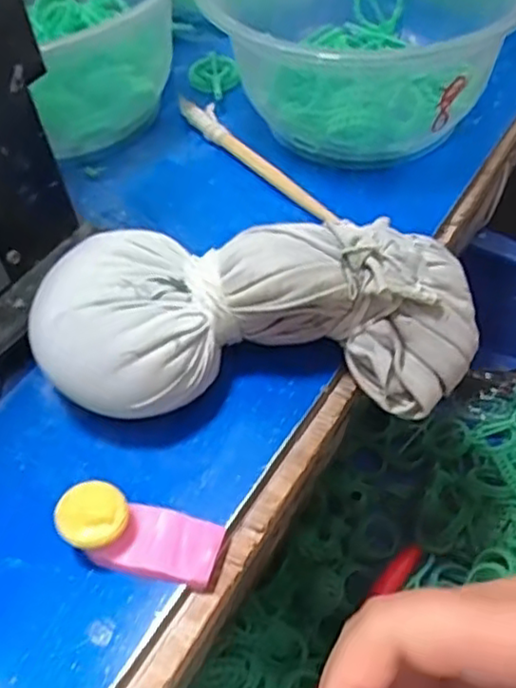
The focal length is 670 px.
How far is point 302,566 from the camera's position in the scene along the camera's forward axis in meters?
0.310

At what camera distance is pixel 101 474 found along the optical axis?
0.693ft

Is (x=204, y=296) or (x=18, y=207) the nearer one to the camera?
(x=204, y=296)

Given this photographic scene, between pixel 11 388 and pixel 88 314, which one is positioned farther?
pixel 11 388

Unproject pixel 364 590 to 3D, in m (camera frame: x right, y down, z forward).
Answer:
(0.053, 0.122, 0.319)

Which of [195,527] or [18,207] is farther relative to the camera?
[18,207]

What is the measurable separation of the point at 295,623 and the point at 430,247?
0.181 meters

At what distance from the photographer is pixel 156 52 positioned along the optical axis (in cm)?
31.3

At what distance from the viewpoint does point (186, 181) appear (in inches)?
11.72

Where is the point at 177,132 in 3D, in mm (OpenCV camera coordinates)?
(-36, -95, 323)

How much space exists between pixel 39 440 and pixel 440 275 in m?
0.141

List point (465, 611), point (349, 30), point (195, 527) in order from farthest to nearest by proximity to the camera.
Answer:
point (349, 30)
point (195, 527)
point (465, 611)

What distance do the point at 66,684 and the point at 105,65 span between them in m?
0.241

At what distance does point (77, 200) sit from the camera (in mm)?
298

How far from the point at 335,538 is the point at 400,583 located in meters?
0.039

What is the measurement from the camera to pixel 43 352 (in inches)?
8.22

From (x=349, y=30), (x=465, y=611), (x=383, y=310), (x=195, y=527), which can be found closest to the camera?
(x=465, y=611)

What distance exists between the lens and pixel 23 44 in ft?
0.694

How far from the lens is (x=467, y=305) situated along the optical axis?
22.1cm

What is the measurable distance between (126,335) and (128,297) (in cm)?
1.3

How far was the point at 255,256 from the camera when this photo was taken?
207 millimetres

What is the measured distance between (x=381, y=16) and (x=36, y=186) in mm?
193

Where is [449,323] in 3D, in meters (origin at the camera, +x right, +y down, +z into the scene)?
(0.062, -0.006, 0.216)
